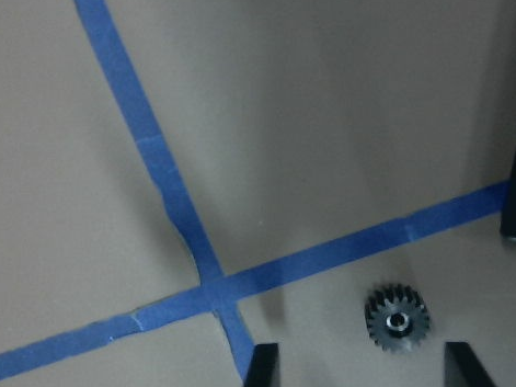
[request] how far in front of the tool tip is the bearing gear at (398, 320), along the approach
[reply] The bearing gear at (398, 320): 0.6 in.
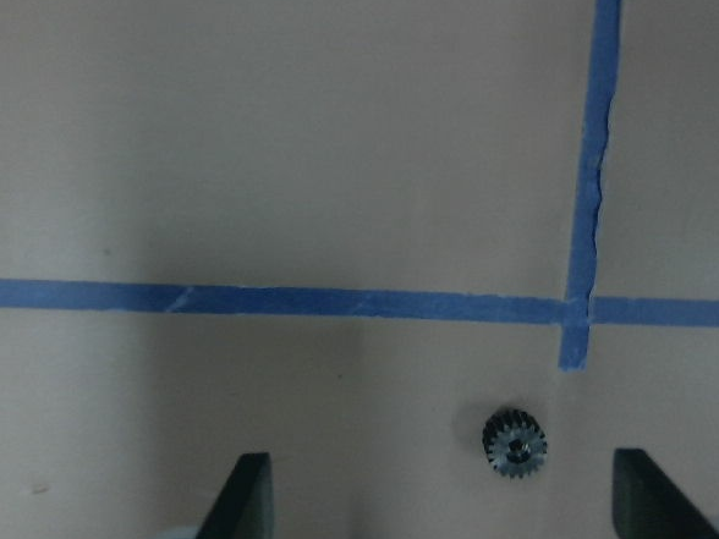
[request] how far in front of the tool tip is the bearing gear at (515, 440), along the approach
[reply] The bearing gear at (515, 440): 1.6 in.
